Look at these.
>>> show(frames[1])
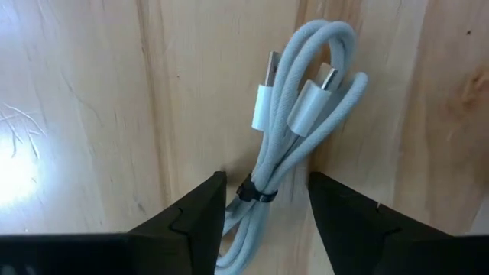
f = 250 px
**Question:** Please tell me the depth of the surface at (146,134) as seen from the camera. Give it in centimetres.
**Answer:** 10.1 centimeters

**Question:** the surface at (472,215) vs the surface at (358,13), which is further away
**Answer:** the surface at (472,215)

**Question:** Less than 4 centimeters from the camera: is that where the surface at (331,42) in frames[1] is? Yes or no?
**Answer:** no

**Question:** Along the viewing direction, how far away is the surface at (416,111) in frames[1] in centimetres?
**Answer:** 9.0 centimeters

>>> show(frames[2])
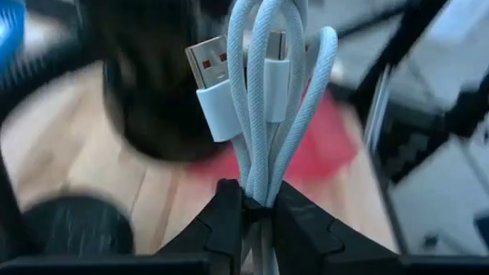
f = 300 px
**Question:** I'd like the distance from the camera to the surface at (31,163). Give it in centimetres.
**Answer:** 33.7 centimeters

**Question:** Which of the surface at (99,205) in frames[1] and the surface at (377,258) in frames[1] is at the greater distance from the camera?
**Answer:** the surface at (99,205) in frames[1]

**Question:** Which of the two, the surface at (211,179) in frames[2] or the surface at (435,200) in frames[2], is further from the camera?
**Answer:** the surface at (435,200) in frames[2]

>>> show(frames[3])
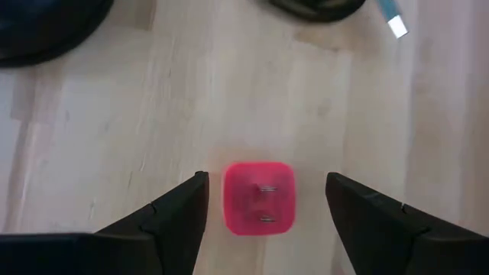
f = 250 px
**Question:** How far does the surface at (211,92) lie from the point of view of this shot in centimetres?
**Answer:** 14.9 centimeters

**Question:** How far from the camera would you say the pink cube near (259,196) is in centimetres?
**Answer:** 11.2 centimeters

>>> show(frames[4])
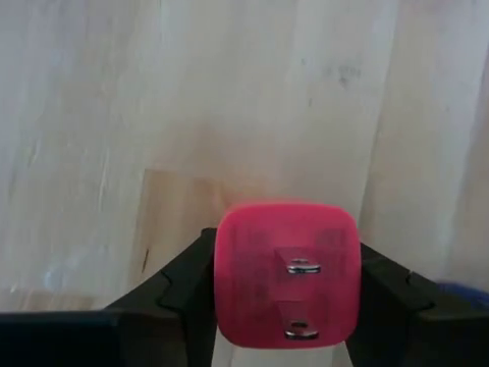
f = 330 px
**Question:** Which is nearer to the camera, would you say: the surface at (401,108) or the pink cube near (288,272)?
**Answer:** the pink cube near (288,272)

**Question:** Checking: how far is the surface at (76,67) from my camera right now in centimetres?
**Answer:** 10.6 centimeters

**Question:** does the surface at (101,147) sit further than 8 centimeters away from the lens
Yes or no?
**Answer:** yes

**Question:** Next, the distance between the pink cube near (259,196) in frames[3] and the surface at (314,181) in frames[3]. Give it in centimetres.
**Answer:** 5.6 centimeters

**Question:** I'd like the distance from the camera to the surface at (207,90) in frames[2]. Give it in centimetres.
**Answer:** 8.8 centimeters

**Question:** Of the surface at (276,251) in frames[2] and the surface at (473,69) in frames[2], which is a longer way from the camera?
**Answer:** the surface at (473,69) in frames[2]

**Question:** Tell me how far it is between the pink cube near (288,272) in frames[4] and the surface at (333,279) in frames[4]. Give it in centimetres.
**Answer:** 1.0 centimeters

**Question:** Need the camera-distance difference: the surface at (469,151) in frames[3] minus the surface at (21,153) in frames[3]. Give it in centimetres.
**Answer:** 3.9 centimeters

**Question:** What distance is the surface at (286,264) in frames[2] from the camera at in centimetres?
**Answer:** 8.2 centimeters

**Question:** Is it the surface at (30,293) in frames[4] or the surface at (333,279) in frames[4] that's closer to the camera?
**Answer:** the surface at (333,279) in frames[4]

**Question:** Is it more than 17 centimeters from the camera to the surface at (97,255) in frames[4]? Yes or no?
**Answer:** no

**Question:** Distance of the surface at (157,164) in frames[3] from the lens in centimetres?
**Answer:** 14.2 centimeters

